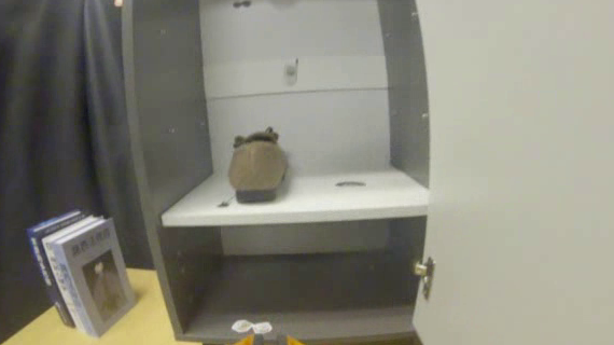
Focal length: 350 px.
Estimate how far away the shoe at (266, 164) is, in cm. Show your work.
Real size ≈ 8.1 cm
Endpoints: (228, 176), (288, 159)
Apparent size = √((288 − 228)² + (176 − 159)²) = 62 px
Depth = focal length × real size ÷ apparent size = 350 × 8.1 ÷ 62 = 45.7 cm
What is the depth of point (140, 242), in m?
0.923
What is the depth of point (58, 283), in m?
0.580
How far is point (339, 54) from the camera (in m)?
0.604
